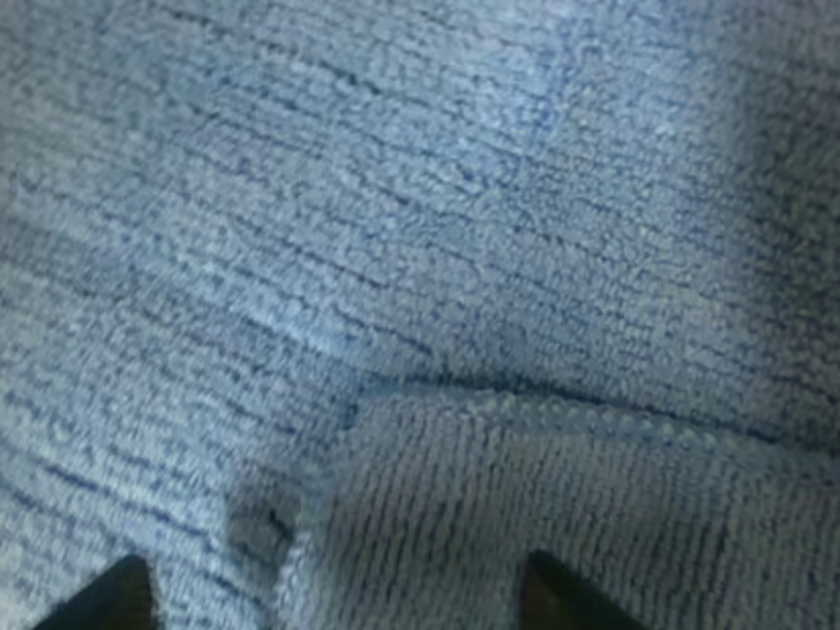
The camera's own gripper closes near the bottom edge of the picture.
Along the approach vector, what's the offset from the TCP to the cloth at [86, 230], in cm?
about 4.7 cm
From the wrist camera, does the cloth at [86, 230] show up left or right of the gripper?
left
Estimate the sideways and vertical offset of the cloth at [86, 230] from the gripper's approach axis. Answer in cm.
4.4 cm left / 4.3 cm up
